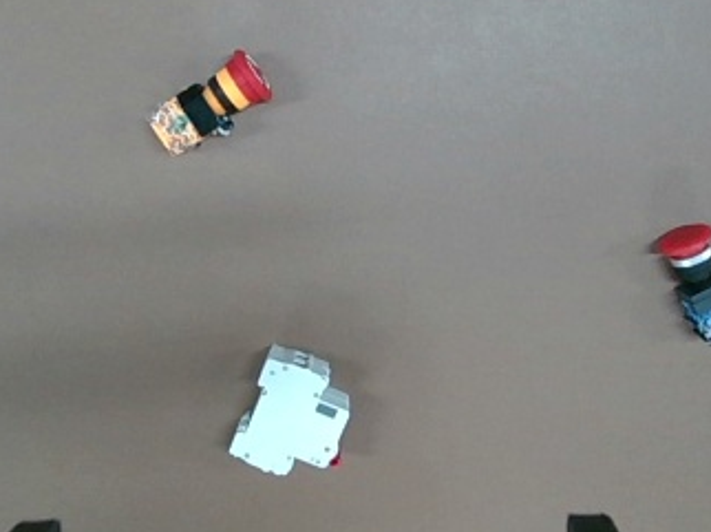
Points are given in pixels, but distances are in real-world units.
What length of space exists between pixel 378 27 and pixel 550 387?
28.1 centimetres

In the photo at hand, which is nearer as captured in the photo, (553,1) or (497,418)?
(553,1)

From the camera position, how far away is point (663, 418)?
0.62 m

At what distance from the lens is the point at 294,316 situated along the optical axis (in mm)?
605

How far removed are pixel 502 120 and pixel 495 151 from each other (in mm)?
21

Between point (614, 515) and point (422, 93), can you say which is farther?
point (614, 515)

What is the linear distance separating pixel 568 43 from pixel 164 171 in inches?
11.34

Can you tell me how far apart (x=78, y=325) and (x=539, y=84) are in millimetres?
361

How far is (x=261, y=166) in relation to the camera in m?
0.58

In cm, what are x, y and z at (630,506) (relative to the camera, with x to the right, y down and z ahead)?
(20.3, 17.7, 63.4)

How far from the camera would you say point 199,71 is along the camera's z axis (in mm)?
571

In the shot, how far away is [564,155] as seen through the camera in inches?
22.96

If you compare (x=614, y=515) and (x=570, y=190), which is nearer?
(x=570, y=190)

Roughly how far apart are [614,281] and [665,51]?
162mm

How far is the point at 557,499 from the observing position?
0.63m

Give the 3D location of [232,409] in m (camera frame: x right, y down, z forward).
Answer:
(-0.087, 0.102, 0.618)

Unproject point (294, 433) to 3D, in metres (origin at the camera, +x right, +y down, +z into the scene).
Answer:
(-0.041, 0.112, 0.585)

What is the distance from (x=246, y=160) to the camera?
1.913ft

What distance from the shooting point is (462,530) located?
637 mm

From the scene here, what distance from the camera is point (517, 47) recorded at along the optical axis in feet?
1.86

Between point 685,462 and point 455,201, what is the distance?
25.8 cm
